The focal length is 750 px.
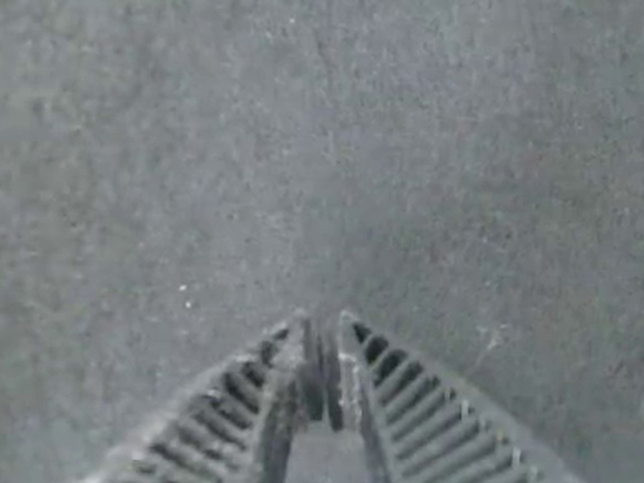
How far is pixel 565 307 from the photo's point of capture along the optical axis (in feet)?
0.48

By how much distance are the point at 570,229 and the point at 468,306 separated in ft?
0.08

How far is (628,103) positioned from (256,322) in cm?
8.6

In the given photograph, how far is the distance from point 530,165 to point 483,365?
0.04 meters

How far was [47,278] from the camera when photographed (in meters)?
0.14

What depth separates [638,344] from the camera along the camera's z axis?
14.8cm

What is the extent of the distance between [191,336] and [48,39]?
60 mm

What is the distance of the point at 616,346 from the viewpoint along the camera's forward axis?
0.15 meters

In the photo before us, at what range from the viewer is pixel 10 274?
139 mm

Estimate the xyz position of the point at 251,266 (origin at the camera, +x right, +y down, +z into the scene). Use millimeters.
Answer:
(-13, 5, 142)

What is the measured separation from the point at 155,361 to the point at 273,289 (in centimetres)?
2.5

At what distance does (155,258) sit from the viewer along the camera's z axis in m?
0.14

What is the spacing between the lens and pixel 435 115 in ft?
0.48

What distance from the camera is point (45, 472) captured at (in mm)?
139

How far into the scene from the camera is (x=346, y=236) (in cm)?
14.4

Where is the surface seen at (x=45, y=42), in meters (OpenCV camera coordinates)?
(-0.050, -0.036, 0.140)

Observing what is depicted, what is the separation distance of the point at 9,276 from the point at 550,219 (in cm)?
10.1

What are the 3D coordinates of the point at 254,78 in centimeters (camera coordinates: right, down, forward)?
(-1.3, -3.1, 14.3)
